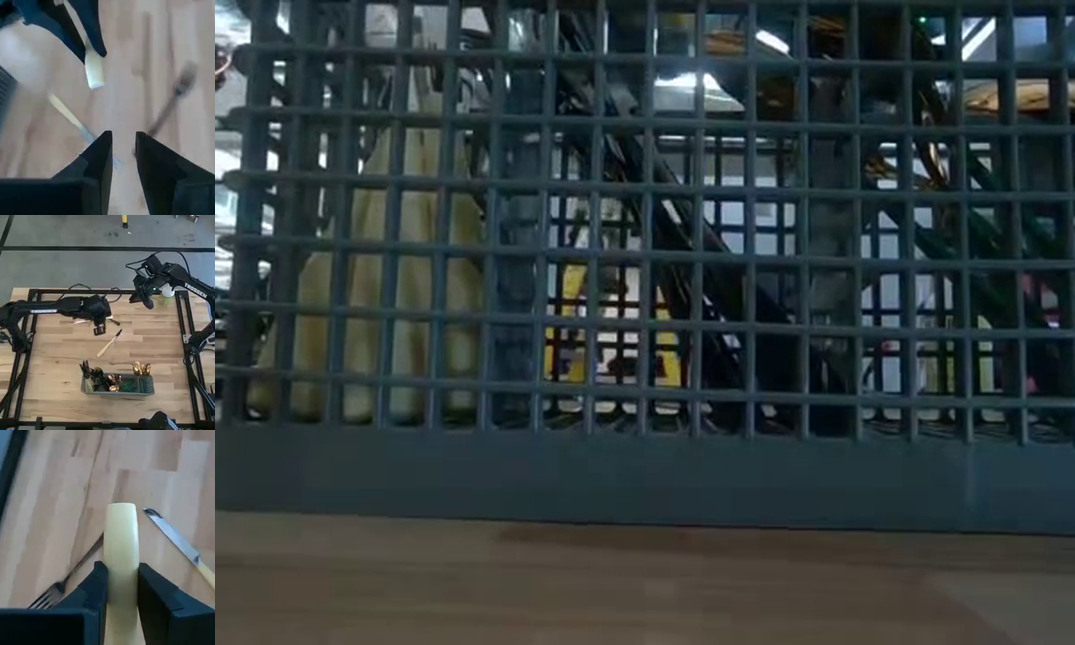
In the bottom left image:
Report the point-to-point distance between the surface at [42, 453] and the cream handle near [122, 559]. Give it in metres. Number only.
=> 0.343
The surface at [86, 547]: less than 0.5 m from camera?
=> yep
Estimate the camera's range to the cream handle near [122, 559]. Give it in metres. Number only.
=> 0.101
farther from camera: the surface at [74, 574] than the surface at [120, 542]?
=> yep
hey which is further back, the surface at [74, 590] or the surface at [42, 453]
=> surface at [42, 453]
